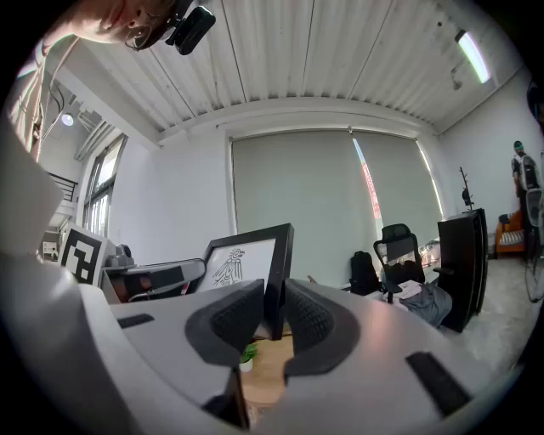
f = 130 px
[request] depth from camera for the spot at [200, 152]
Measure in m.
[reply] 1.46
[request] depth from camera for the spot at [291, 155]
Measure in m.
[reply] 1.62
[request] depth from camera for the spot at [227, 294]
Measure in m.
[reply] 0.08
[request] depth from camera for the spot at [381, 258]
Measure in m.
[reply] 1.11
[request] depth from camera for the spot at [181, 231]
Measure in m.
[reply] 1.32
[request] depth from camera for the spot at [247, 132]
Measure in m.
[reply] 1.65
[request] Looking at this photo, what's the depth of the spot at [276, 237] in m?
[reply] 0.14
[request] If I drew a straight line from the spot at [227, 294] to the spot at [276, 237], how long would it be in m?
[reply] 0.08
